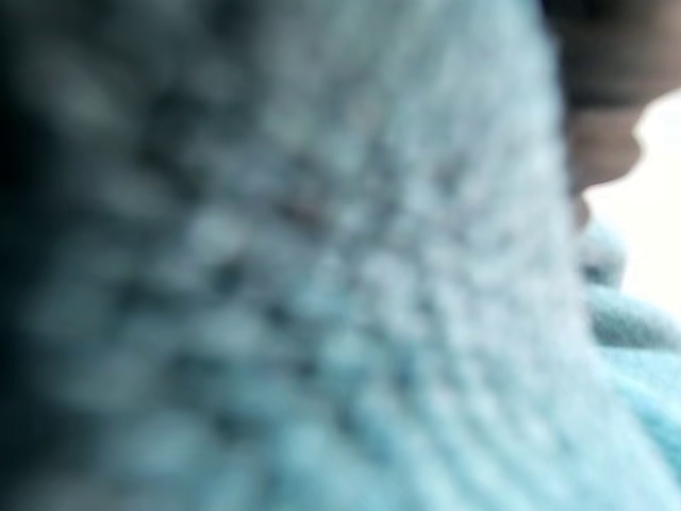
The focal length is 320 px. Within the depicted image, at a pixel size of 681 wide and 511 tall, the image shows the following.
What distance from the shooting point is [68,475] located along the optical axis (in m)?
0.03

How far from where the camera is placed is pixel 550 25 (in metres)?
0.04

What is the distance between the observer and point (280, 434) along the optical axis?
31mm

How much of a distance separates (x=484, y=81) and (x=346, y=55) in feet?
0.04

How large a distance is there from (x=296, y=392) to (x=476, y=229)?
2.3cm

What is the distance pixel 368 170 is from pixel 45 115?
3.1 centimetres

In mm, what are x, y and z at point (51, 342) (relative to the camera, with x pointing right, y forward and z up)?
(-26, 28, -7)

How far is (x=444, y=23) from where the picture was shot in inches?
0.95

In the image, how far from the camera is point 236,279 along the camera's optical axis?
27 mm

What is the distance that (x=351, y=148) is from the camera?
34 mm

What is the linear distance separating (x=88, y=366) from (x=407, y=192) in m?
0.03

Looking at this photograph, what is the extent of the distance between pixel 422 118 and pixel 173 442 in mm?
36

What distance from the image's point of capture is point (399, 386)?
0.03 m

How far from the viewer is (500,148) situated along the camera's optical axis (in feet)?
0.10

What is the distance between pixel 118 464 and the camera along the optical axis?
25mm

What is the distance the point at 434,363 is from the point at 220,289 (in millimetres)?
21

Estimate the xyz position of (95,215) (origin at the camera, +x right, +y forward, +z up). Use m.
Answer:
(-0.018, 0.023, 0.003)

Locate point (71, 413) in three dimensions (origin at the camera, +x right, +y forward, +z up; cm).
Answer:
(-2.2, 2.6, -1.2)
